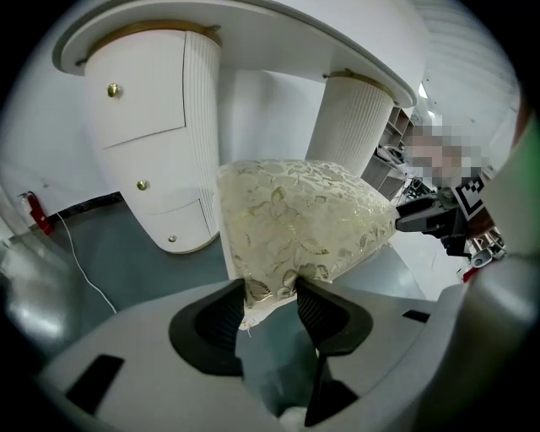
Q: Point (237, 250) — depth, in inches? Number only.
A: 3.9
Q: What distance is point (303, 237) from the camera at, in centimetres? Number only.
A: 10.7
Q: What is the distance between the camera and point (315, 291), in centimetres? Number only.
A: 7.0
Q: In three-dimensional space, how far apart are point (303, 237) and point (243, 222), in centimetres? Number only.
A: 5.4
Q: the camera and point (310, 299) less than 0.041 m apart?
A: No
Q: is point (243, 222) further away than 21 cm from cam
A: No
